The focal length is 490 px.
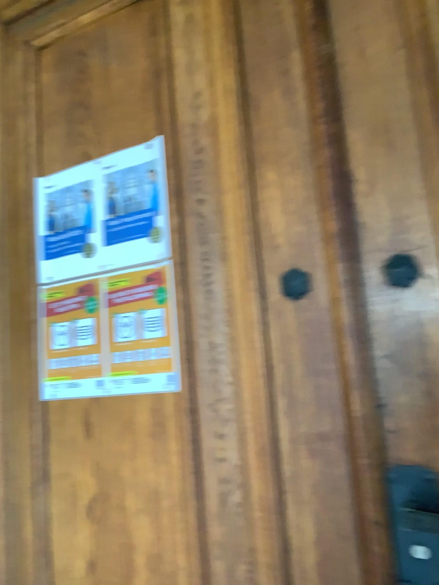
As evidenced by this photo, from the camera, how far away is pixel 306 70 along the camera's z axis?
102 centimetres

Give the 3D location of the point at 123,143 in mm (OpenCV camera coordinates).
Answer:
(-242, -363, 1238)

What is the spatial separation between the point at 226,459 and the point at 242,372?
18cm

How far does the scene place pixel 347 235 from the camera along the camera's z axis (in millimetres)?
937

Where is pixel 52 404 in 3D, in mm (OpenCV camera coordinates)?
(-427, 305, 1251)

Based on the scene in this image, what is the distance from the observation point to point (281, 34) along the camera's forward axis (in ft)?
3.50

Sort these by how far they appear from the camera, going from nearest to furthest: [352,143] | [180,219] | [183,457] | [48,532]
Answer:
[352,143], [183,457], [180,219], [48,532]

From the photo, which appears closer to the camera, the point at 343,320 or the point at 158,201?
the point at 343,320

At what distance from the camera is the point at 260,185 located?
41.3 inches

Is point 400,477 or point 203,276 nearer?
point 400,477

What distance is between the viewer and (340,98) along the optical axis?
38.5 inches

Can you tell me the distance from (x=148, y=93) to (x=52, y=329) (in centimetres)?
65

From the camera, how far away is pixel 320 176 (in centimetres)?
97

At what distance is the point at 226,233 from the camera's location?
1.08m

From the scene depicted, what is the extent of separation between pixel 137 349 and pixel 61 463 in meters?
0.37

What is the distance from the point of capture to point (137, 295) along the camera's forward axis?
116cm

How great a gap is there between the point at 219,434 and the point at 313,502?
0.23 m

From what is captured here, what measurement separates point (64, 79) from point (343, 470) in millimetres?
1232

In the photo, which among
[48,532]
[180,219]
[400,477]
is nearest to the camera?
[400,477]

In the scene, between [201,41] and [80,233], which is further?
[80,233]

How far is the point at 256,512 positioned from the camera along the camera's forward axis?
976mm

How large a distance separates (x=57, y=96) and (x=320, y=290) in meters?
0.95

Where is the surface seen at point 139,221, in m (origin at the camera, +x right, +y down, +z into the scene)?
(-0.19, -0.16, 1.18)
